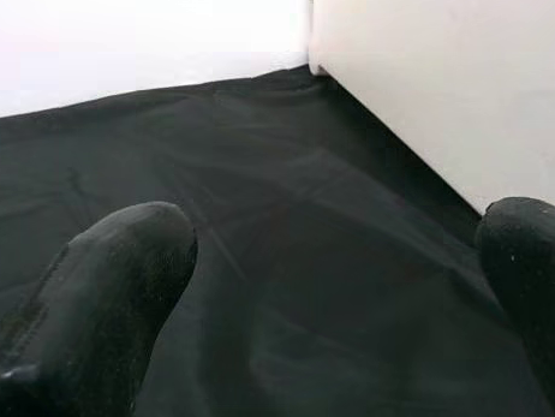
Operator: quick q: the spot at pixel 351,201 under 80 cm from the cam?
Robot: yep
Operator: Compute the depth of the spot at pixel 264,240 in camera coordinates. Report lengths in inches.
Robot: about 12.9 in
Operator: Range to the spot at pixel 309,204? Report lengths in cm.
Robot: about 35.4 cm
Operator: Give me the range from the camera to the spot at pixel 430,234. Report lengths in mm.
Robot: about 329 mm
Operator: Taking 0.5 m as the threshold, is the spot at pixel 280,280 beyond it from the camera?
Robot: nope
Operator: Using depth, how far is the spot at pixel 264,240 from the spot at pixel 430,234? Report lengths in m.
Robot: about 0.112 m
